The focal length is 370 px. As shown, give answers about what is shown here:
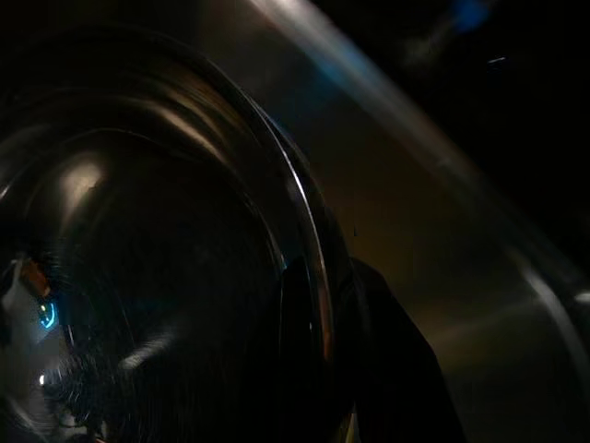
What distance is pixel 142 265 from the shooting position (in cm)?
13.3

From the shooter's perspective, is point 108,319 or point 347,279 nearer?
point 347,279

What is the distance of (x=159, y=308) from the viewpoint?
12.8cm

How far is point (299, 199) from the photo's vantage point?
100mm

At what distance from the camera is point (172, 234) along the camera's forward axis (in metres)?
0.130

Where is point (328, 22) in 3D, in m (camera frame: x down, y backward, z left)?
(-0.150, -0.290, -0.026)

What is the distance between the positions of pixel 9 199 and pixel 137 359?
8.2 centimetres

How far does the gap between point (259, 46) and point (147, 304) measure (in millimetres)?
241

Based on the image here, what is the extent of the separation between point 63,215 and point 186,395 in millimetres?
85

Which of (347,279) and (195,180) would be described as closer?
(347,279)

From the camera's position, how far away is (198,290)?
12.4cm

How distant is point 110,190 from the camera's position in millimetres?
141

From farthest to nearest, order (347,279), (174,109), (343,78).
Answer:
(343,78), (174,109), (347,279)

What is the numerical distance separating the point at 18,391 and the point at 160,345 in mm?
68

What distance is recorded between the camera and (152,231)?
0.439 ft

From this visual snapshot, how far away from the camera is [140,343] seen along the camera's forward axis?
0.130m

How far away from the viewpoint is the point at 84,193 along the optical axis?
0.145 m

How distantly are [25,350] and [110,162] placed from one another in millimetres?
81

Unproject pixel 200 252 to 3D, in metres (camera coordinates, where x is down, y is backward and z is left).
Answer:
(0.012, -0.125, 0.032)

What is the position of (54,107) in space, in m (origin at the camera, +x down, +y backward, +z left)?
(-0.038, -0.132, 0.085)

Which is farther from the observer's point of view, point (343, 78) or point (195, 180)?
point (343, 78)

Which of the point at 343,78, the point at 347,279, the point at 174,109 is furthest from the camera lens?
the point at 343,78

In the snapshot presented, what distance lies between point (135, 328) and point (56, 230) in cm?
5.3
